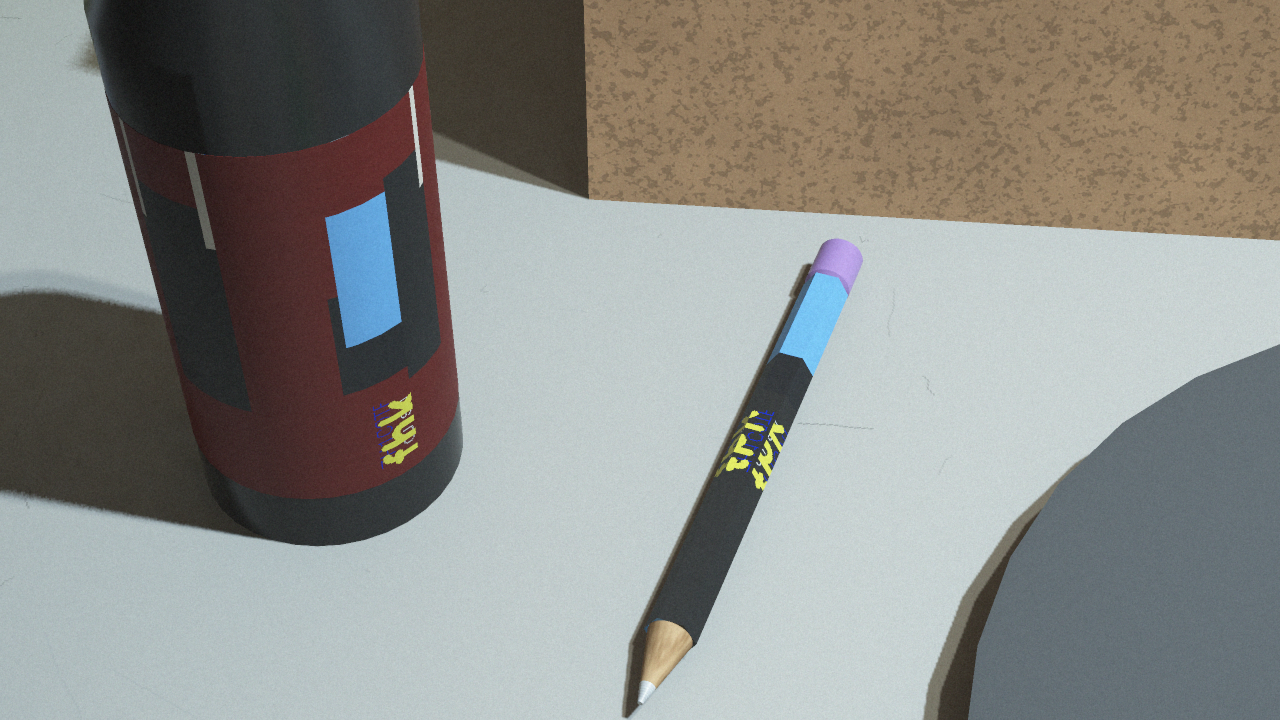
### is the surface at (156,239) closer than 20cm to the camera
no

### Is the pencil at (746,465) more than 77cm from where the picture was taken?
no

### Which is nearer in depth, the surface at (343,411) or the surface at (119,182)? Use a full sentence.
Comparing the surface at (343,411) with the surface at (119,182), the nearer to the camera is the surface at (343,411).

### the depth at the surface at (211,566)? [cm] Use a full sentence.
The distance from the camera to the surface at (211,566) comes out to 36cm.

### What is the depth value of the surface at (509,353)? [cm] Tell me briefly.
Measured from the camera, the surface at (509,353) is 41cm away.

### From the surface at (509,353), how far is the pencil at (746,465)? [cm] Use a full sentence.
The 3D distance between the surface at (509,353) and the pencil at (746,465) comes to 7cm.

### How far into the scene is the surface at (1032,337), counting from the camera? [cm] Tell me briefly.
The scene depth at the surface at (1032,337) is 41cm.

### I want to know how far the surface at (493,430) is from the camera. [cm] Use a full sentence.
The surface at (493,430) has a depth from the camera of 39cm.

